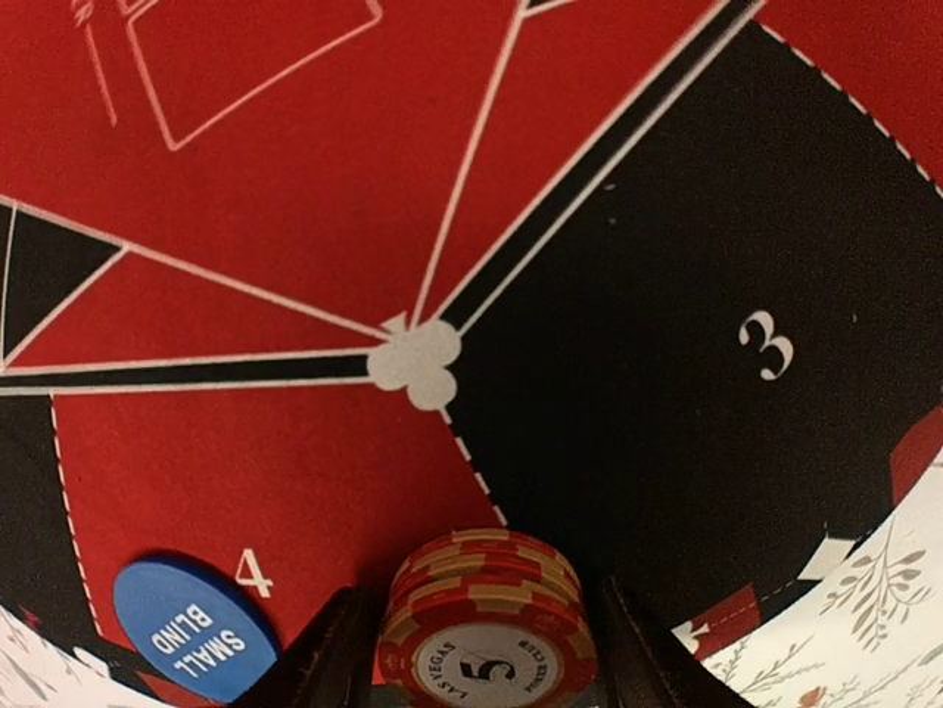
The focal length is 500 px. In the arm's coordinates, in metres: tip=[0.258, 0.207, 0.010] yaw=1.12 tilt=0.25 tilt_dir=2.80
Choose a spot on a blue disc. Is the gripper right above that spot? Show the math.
Blue disc: at (187, 620)
Going straight down, the gripper lands at: (480, 608)
Offset right in the picture: about -0.071 m
Offset up in the picture: about -0.011 m
Picture right, in the arm's axes = (cos(yaw), sin(yaw)) = (cos(1.12), sin(1.12)) = (0.436, 0.900)
Picture up, in the arm's axes = (-sin(yaw), cos(yaw)) = (-0.900, 0.436)
Move = offset right * picture right + offset up * picture up = -0.071 * (0.436, 0.900) + (-0.011) * (-0.900, 0.436) = (-0.021, -0.069) m
Target = tip + move = (0.258, 0.207) + (-0.021, -0.069) = (0.237, 0.138) m
Distance to move = sqrt((-0.021)^2 + (-0.069)^2) = 0.072 m
Lined up (within 0.02 m)? 0.072 >= 0.02, so no
